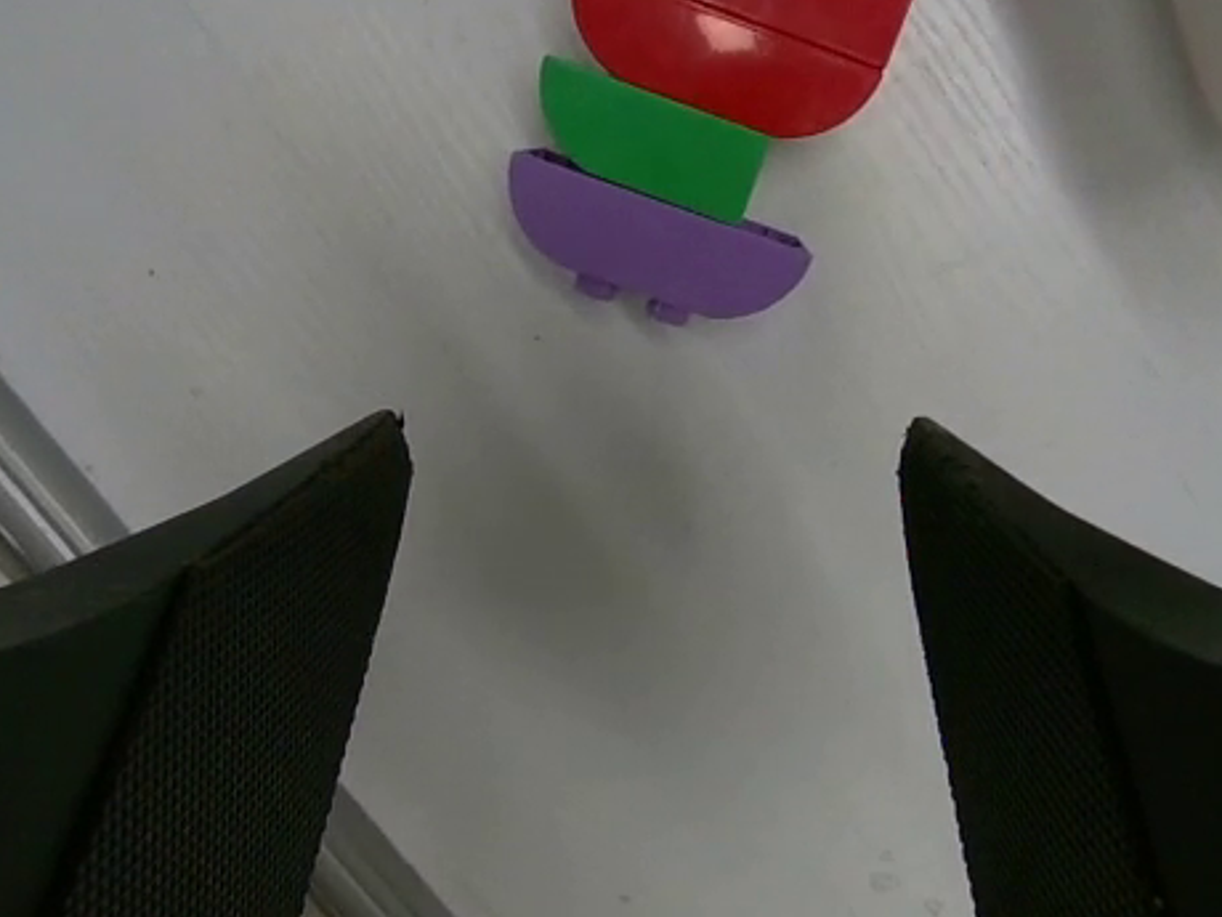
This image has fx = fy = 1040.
the green block at (x=636, y=139), width
Report lengths in centimeters.
-> 1.9 centimeters.
Measure the green block at (x=636, y=139) for me, longest side.
A: 4.5 centimeters
B: 2.9 centimeters
-> A
